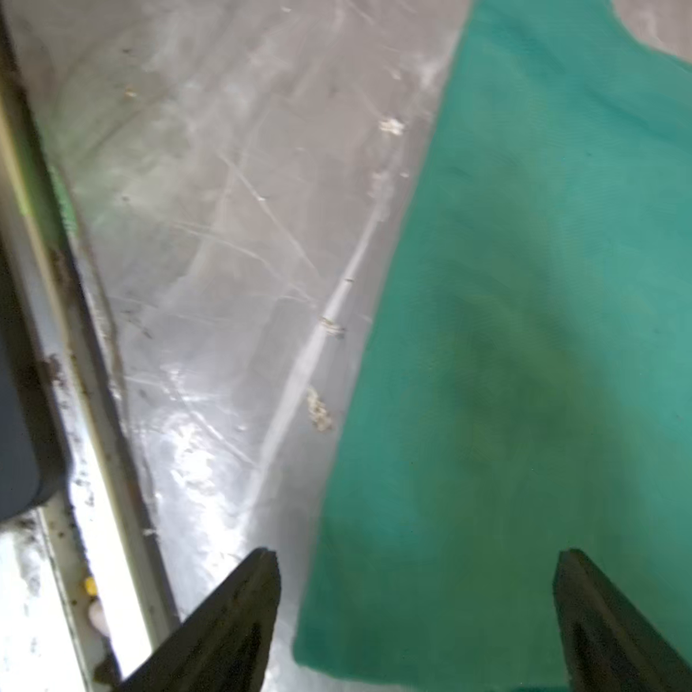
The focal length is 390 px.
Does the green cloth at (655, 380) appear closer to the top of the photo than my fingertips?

yes

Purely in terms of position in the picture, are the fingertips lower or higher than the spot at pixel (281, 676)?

higher

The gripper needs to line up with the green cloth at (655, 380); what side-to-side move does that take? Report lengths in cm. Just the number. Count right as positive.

10

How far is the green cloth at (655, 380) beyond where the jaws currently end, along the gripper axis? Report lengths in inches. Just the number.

3

